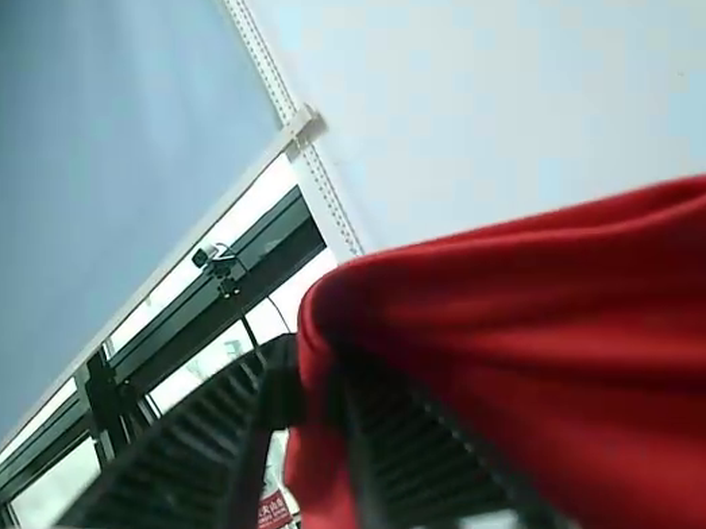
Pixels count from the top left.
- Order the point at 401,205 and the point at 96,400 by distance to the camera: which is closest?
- The point at 401,205
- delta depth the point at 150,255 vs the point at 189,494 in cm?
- ~90.1 cm
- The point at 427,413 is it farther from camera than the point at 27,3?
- No
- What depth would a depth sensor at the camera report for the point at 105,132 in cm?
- ~106.9 cm
